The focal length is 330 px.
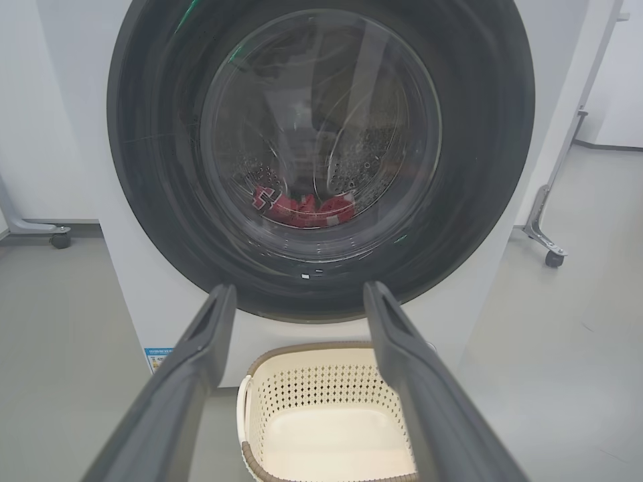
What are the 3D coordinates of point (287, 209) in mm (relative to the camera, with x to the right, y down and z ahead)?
(-50, -45, 484)

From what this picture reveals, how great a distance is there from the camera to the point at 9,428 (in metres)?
0.417

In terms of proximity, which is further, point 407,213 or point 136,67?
point 407,213

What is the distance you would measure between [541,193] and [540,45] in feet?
2.964

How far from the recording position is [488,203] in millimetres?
401

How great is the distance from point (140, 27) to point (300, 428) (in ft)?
1.873

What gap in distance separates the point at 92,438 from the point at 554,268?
1406mm

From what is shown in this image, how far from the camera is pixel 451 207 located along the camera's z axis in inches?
16.33

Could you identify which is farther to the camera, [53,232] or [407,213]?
[53,232]

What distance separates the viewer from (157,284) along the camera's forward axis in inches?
17.69

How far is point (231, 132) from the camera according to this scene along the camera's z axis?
38.7cm

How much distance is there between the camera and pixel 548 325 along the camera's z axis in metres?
0.917

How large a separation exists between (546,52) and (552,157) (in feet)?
2.848

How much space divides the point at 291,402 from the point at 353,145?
1.383ft

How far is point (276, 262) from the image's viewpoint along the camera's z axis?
1.438ft

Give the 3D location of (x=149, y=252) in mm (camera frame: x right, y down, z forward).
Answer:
(-232, 15, 422)

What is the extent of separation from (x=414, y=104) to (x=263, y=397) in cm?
46.8

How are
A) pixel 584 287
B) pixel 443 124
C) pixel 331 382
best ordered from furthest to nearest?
pixel 584 287
pixel 331 382
pixel 443 124

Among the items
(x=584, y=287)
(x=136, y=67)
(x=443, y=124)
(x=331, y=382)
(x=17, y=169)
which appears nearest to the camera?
(x=136, y=67)

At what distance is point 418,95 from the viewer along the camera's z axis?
38.3 centimetres

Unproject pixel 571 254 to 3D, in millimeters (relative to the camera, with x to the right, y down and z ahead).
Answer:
(971, 52, 1315)

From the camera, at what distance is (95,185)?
372 mm

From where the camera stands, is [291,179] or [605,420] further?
[605,420]
